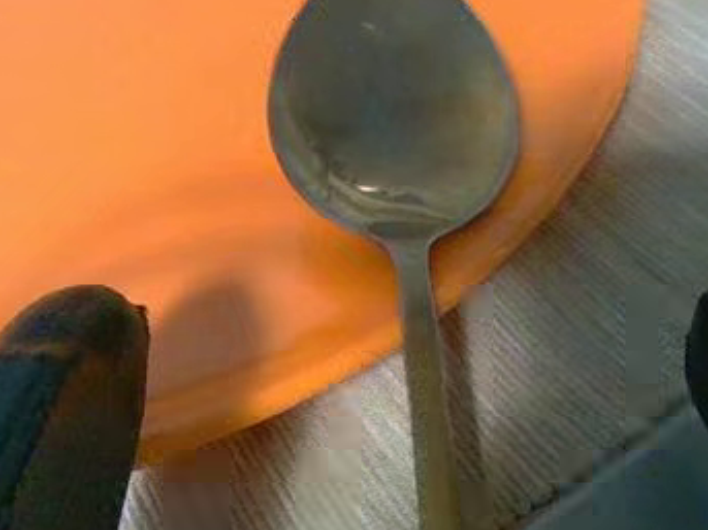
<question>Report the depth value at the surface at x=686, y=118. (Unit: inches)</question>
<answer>6.3</answer>
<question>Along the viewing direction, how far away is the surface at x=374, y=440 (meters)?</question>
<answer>0.118</answer>
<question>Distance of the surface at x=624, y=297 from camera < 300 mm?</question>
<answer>Yes</answer>
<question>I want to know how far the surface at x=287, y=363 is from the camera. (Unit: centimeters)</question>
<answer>12.1</answer>
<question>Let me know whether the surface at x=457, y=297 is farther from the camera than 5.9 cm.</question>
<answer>Yes</answer>
